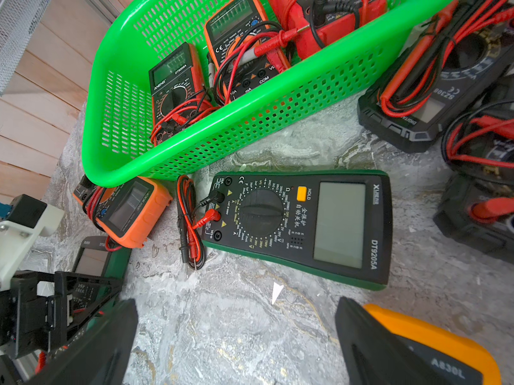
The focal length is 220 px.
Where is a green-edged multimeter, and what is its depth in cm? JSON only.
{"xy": [296, 226], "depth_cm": 19.1}
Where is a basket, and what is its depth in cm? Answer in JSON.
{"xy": [243, 110], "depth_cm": 16.6}
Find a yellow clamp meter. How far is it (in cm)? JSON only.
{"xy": [426, 343], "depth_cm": 13.2}
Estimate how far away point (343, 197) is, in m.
0.18
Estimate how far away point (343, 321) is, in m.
0.09
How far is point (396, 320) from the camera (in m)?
0.14
